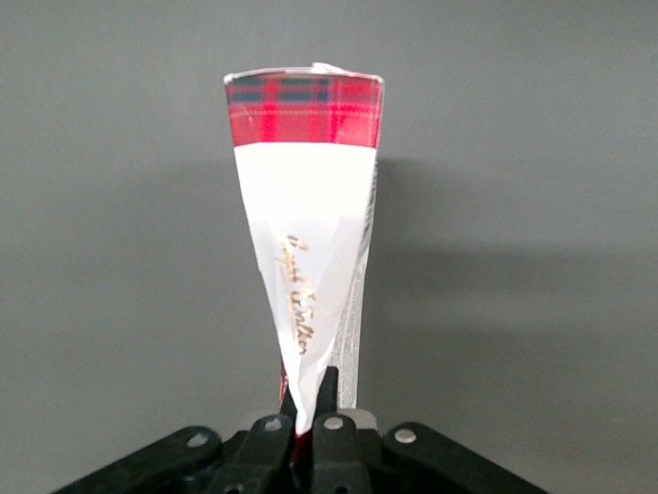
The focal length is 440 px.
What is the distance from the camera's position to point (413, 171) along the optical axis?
0.291 m

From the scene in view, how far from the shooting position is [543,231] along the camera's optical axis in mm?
292

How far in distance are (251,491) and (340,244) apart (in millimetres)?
64

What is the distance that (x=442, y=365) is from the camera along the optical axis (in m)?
0.313

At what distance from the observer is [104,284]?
1.053ft

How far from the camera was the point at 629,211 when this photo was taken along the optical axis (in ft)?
0.939

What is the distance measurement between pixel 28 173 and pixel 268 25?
0.194m

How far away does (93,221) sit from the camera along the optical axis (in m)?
0.313

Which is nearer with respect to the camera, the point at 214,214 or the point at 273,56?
the point at 273,56

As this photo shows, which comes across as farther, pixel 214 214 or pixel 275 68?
pixel 214 214

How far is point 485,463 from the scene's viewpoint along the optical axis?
0.097 meters

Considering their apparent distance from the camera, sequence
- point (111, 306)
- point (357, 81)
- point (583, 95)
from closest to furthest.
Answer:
point (357, 81) → point (583, 95) → point (111, 306)

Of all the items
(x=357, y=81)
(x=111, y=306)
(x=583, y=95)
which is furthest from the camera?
(x=111, y=306)

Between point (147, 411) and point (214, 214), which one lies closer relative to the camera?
point (214, 214)

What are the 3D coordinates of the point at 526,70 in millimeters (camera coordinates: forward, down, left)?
(274, -112, -125)

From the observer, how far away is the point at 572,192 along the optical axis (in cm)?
28.6

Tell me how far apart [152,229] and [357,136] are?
231 millimetres

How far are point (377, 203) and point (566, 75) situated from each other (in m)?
0.145

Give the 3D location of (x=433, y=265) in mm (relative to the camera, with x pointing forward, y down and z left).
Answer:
(301, 13, -72)

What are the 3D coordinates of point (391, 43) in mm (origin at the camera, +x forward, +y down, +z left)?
(276, -129, -40)

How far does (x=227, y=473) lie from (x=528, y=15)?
298 millimetres

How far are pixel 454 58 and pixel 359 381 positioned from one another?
0.229m

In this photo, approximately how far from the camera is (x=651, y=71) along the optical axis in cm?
27.0
